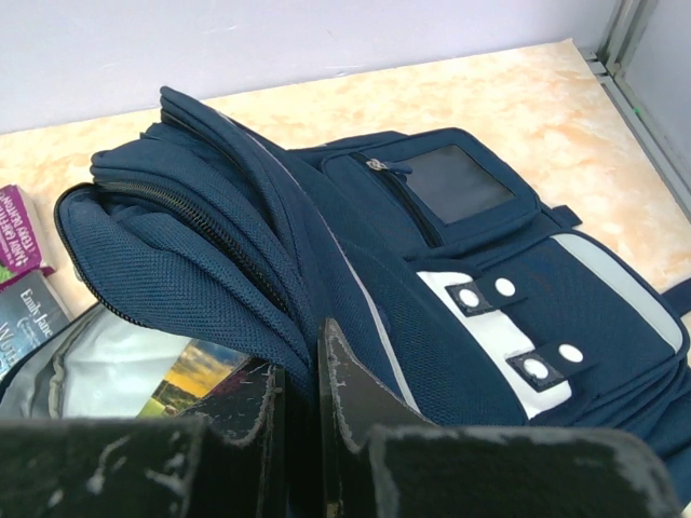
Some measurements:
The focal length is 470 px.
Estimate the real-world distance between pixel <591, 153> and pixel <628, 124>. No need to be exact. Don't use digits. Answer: Eighty-seven millimetres
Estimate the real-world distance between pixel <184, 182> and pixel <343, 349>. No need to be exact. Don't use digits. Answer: Seventy-five millimetres
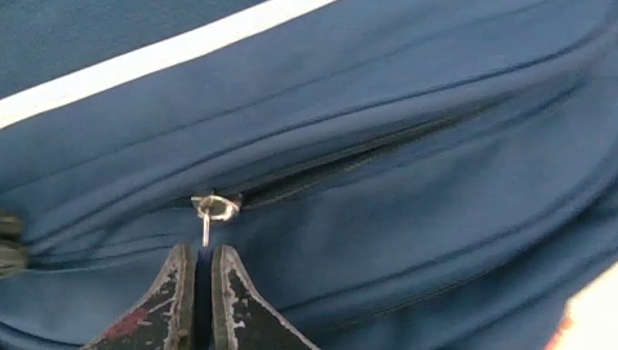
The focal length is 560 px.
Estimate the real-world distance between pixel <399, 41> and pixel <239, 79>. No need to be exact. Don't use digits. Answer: Forty-five millimetres
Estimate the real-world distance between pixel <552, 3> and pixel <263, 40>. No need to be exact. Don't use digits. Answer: Seventy-six millimetres
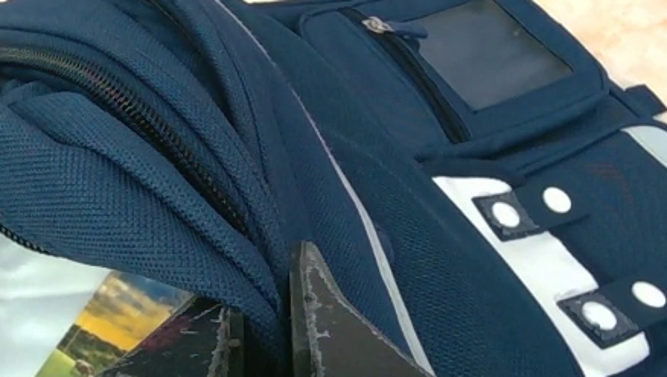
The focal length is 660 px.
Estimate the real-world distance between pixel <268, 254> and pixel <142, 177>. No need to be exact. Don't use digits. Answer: Twenty-seven millimetres
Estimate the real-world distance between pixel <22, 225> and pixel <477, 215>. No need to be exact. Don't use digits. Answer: Two hundred sixty-four millimetres
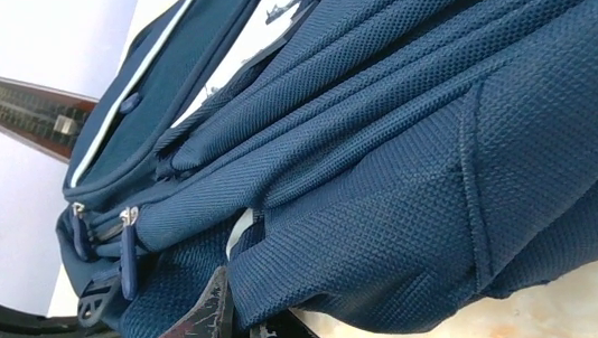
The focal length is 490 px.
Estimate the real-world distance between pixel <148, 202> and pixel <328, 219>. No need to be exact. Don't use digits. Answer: One hundred eight millimetres
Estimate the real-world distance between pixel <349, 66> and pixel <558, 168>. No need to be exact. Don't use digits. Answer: Sixty-two millimetres
